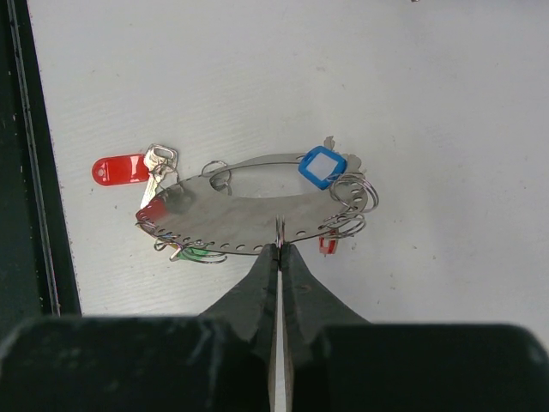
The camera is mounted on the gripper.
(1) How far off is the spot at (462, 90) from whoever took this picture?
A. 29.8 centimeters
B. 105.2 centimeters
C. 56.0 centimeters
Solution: A.
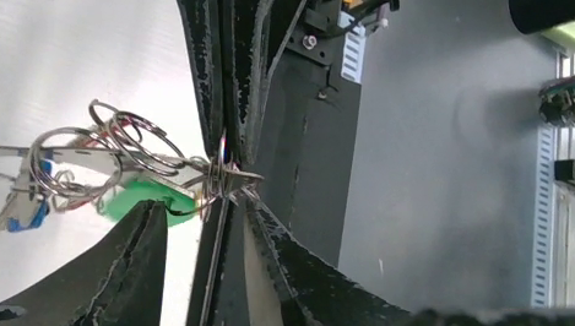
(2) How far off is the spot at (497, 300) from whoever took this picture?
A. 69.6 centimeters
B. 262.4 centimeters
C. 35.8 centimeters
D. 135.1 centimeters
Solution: A.
